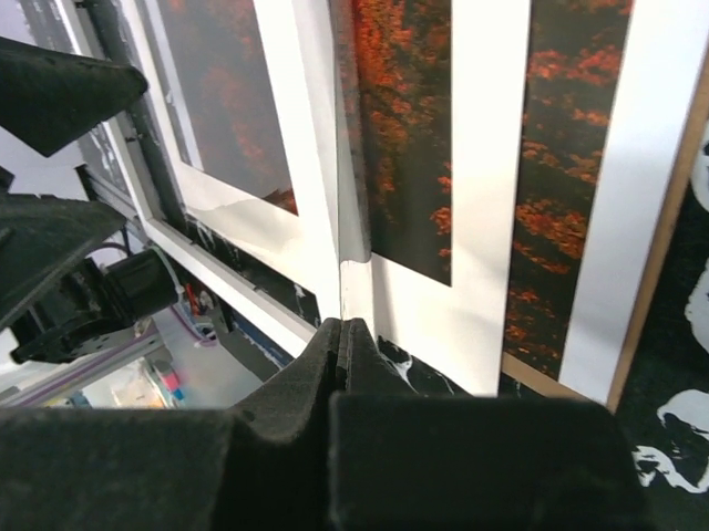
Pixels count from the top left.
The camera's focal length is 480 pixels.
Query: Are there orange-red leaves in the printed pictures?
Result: Yes, there are.
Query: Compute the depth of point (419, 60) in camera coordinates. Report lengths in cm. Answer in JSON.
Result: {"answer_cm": 15.4}
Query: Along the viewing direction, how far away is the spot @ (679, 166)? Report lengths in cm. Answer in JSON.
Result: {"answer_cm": 11.0}
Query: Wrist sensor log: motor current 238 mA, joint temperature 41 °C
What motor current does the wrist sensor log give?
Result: The motor current is 238 mA.
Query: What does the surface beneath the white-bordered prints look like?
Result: Black with white patches
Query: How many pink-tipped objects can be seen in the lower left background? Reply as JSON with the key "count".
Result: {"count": 1}
